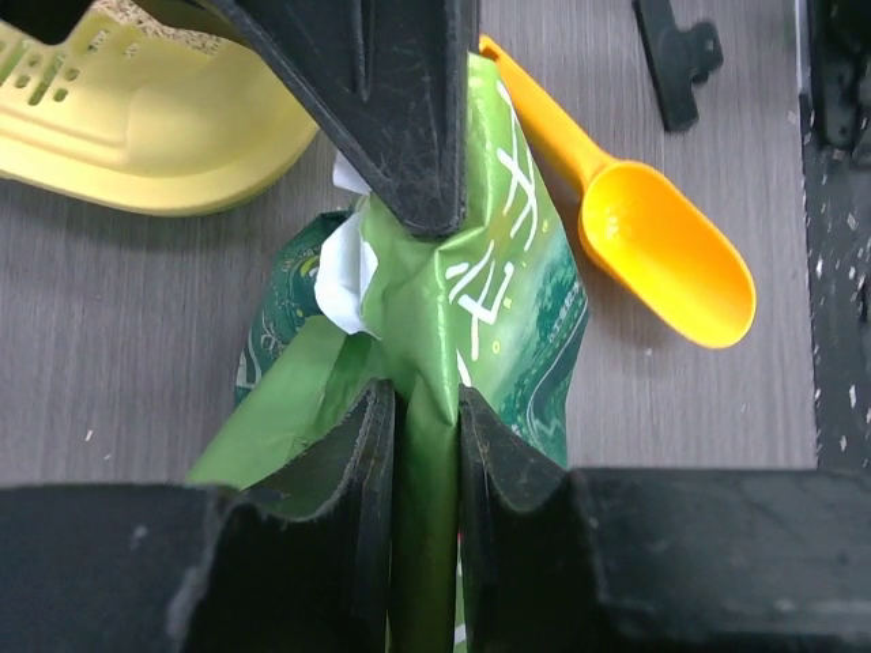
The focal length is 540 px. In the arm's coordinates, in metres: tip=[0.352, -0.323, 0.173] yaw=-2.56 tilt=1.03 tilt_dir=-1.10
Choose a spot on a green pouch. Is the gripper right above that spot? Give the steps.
Green pouch: at (482, 306)
Spot straight below the gripper: (424, 394)
Gap right in the image ≈ 0.013 m
Gap up in the image ≈ 0.024 m
Image right, in the arm's axes = (cos(yaw), sin(yaw)) = (cos(-2.56), sin(-2.56)) = (-0.836, -0.549)
Image up, in the arm's axes = (-sin(yaw), cos(yaw)) = (0.549, -0.836)
Move = gap right × image right + gap up × image up = 0.013 × (-0.836, -0.549) + 0.024 × (0.549, -0.836) = (0.002, -0.027) m
Goal = tip + move = (0.352, -0.323) + (0.002, -0.027) = (0.354, -0.350) m
Length of the move = √(0.002² + (-0.027)²) = 0.027 m
Lined up (within 0.02 m)? 0.027 ≥ 0.02, so no
